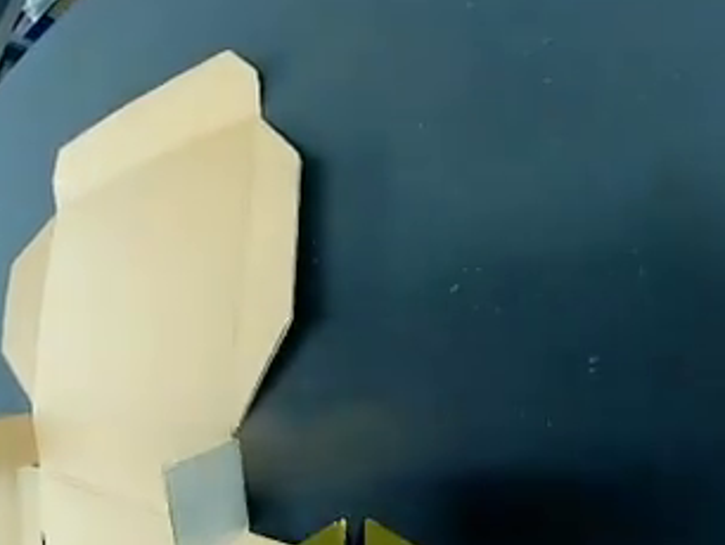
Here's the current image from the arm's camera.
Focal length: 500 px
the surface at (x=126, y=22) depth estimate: 330 mm
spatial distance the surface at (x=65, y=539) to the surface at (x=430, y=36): 331 mm
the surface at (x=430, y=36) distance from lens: 181 mm
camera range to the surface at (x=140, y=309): 227 mm
